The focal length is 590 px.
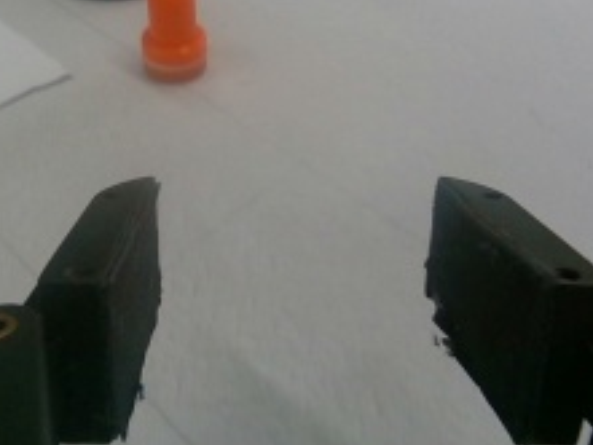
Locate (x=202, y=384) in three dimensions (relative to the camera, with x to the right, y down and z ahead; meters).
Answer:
(-0.025, 0.042, 0.152)

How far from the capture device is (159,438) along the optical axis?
0.142 metres

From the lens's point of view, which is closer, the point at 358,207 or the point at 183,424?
the point at 183,424

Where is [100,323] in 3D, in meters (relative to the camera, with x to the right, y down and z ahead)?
(-0.024, 0.012, 0.070)

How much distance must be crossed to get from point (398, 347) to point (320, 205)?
0.177ft

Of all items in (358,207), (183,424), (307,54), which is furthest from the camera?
(307,54)

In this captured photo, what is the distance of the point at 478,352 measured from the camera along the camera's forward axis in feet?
0.295

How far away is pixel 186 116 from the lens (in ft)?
0.713

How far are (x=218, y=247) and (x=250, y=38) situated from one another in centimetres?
11.6

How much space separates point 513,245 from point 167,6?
170mm

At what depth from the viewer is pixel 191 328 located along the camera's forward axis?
6.35 inches

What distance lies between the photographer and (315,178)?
0.664ft

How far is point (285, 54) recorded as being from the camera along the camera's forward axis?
0.812 ft

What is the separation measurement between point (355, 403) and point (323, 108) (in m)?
0.117

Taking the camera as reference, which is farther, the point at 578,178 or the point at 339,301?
the point at 578,178

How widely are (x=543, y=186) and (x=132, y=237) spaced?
6.61 inches

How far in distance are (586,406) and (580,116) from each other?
0.187 meters

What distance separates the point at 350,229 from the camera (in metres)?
0.189

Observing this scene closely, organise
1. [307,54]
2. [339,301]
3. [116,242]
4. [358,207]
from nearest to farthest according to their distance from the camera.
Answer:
[116,242]
[339,301]
[358,207]
[307,54]

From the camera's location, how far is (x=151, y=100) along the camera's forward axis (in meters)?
0.222

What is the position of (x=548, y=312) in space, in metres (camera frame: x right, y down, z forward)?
(0.030, 0.011, 0.074)

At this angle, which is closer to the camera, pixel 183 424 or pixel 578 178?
pixel 183 424

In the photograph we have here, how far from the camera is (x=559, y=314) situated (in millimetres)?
73
